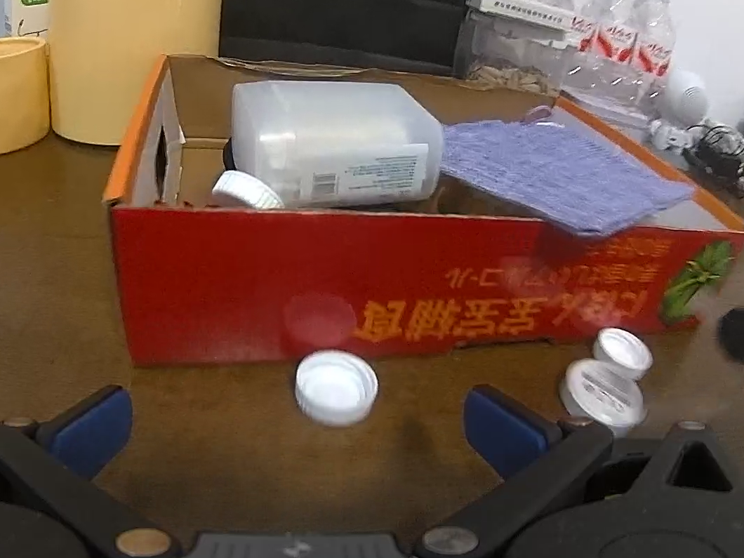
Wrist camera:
Suppose the image were accidentally flipped horizontally. Would the white cap at x=335, y=385 then show up to the right or left of the labelled white lid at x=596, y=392?
[A] left
[B] right
[B] right
Would the purple knitted cloth at x=584, y=185 survive a crop that discards the left half of the image?
[A] no
[B] yes
[B] yes
If the photo were rotated 180 degrees, would the labelled white lid be to the right or left of the white cap at x=335, y=385?
[A] right
[B] left
[B] left
